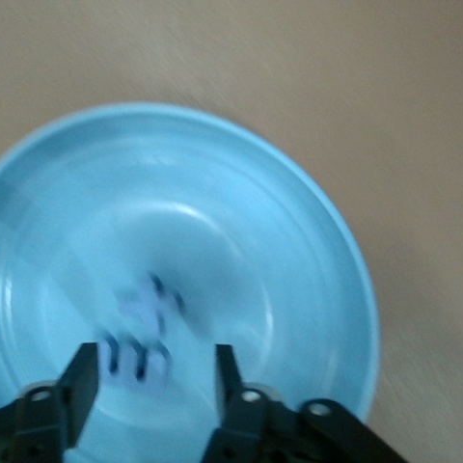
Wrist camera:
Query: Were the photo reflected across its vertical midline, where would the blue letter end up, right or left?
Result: right
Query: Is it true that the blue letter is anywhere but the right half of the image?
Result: yes
